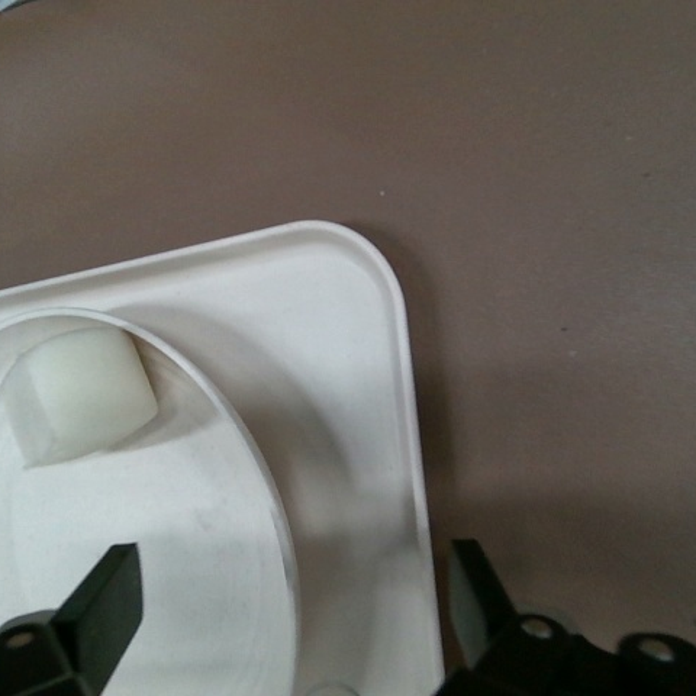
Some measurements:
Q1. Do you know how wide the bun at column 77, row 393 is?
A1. Approximately 4.9 centimeters

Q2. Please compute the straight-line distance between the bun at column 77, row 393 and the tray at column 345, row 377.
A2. Approximately 9.2 centimeters

